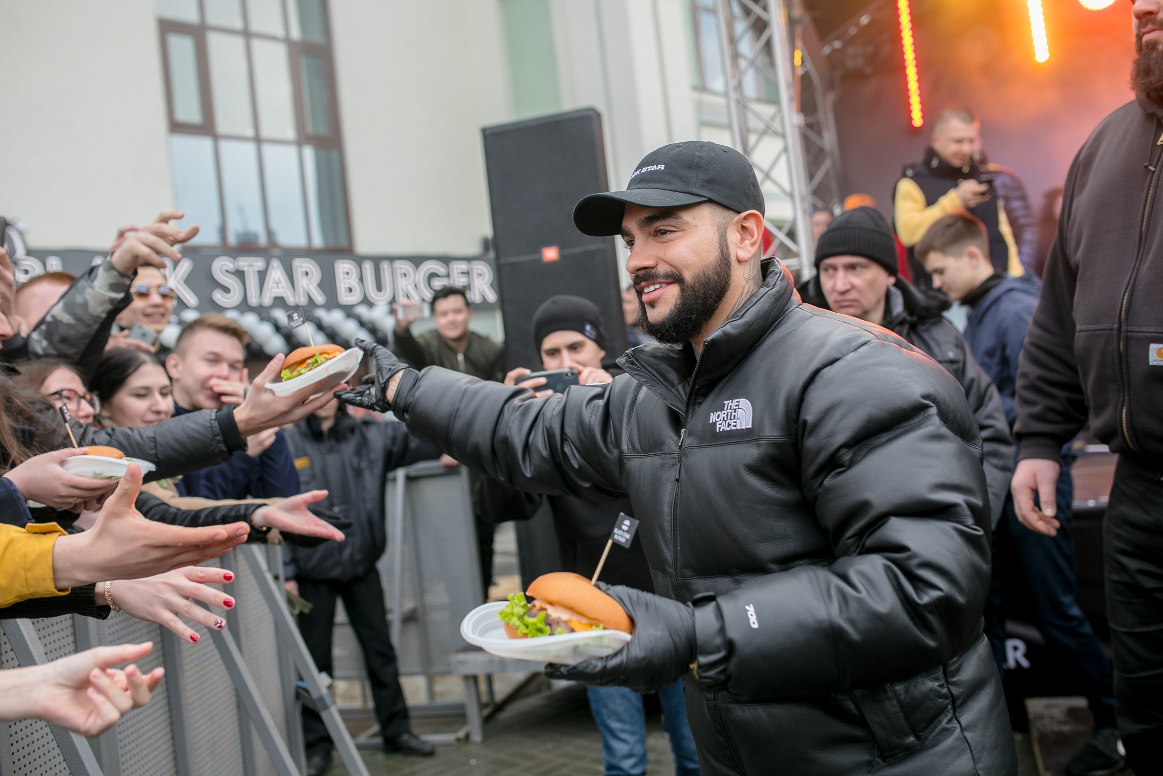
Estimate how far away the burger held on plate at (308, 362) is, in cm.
273.8
